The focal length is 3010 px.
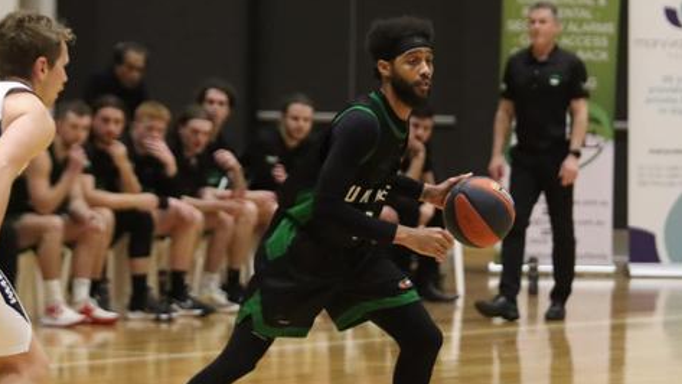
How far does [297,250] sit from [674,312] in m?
9.87

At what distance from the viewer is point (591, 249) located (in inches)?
940

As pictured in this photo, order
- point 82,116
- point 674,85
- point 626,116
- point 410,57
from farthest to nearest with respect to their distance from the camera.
point 626,116, point 674,85, point 82,116, point 410,57

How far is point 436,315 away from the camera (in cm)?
1811

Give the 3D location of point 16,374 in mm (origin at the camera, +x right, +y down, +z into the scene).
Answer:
(-816, 459, 7587)

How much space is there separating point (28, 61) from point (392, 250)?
437 inches

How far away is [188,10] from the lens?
1151 inches

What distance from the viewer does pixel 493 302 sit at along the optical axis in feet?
57.6

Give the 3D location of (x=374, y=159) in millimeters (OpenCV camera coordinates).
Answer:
(99, -97, 9007)

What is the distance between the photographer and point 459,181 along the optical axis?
957cm

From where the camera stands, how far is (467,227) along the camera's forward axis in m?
9.32

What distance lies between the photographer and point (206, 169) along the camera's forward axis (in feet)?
61.6

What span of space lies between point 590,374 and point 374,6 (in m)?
16.2

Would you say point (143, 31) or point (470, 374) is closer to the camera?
point (470, 374)

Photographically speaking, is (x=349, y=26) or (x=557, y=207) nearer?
(x=557, y=207)

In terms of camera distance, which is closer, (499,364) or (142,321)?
(499,364)

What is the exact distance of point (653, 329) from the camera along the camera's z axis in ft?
55.5

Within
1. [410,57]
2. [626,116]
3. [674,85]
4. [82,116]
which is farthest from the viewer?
[626,116]

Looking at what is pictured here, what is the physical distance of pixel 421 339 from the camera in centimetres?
920

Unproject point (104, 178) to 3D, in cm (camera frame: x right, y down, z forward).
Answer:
(-136, -8, 1732)

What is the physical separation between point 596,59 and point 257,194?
5.53 m

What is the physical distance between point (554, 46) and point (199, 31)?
1211 centimetres

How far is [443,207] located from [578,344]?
6.15 metres
